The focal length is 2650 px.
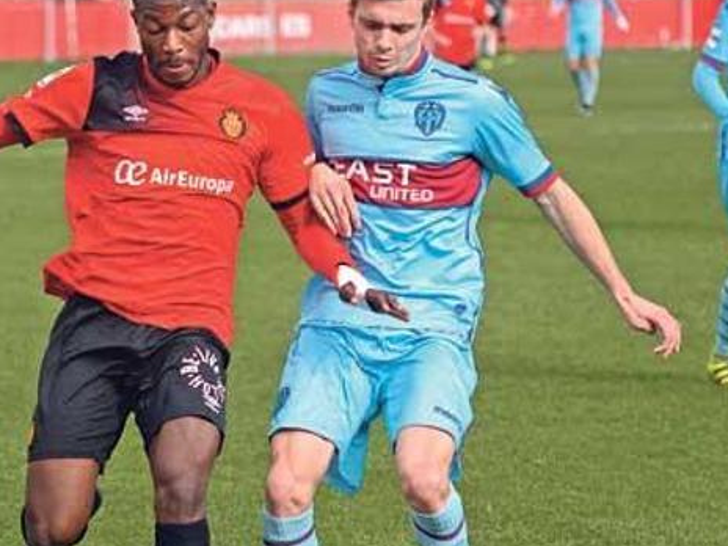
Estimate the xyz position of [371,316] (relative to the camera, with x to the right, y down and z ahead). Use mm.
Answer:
(19, 116, 7136)

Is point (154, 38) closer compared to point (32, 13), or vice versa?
point (154, 38)

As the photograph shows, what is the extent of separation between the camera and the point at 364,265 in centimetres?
724

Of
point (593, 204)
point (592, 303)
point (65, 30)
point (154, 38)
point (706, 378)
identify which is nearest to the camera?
point (154, 38)

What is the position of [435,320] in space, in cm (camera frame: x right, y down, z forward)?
(19, 13, 718)

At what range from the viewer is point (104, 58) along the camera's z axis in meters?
7.07

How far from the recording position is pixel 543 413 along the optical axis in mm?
12105

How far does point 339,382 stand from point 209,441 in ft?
1.39

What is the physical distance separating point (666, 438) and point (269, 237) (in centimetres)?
933

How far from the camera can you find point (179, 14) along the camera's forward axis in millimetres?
6779

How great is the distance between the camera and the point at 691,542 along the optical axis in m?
9.12

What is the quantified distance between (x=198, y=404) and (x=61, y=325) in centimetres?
48

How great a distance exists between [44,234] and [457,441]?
14.1m

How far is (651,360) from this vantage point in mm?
13861

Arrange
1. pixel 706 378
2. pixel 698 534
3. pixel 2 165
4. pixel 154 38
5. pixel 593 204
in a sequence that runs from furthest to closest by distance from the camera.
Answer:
pixel 2 165 → pixel 593 204 → pixel 706 378 → pixel 698 534 → pixel 154 38

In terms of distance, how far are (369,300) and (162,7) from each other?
92 centimetres

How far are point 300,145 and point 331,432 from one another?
0.78 metres

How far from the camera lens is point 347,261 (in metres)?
7.04

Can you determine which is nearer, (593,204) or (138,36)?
(138,36)

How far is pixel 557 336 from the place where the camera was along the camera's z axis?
14791 mm

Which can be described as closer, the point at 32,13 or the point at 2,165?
the point at 2,165

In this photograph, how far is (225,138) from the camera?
7009 mm

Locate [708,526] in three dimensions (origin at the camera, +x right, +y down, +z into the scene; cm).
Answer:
(122, 90, 938)
